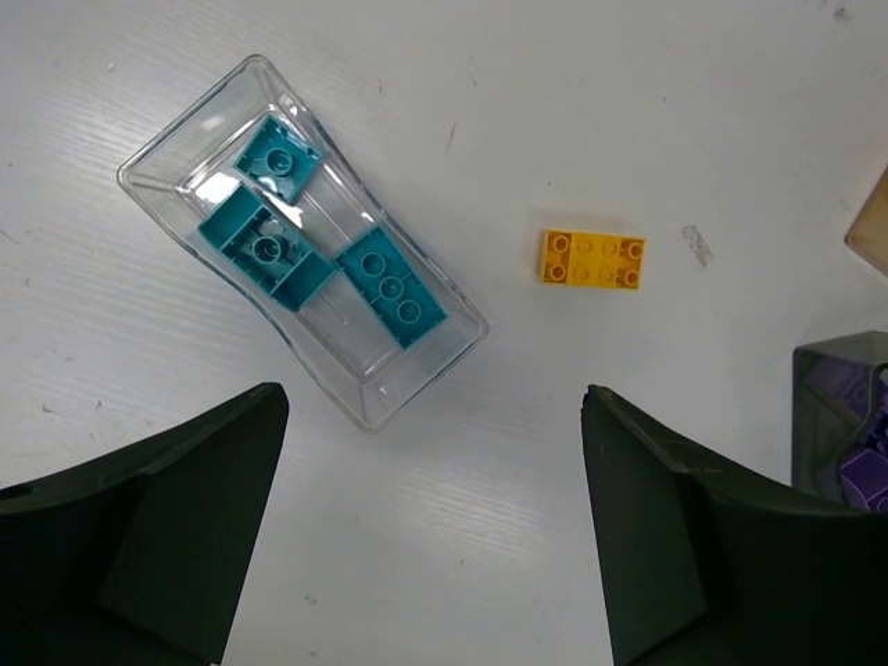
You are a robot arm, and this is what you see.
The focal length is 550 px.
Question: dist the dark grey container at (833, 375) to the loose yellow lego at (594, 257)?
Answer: Around 19.7 centimetres

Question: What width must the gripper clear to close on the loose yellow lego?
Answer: Around 3.1 centimetres

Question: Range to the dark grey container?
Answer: Around 36.7 centimetres

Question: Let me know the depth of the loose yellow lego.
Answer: Around 31.8 centimetres

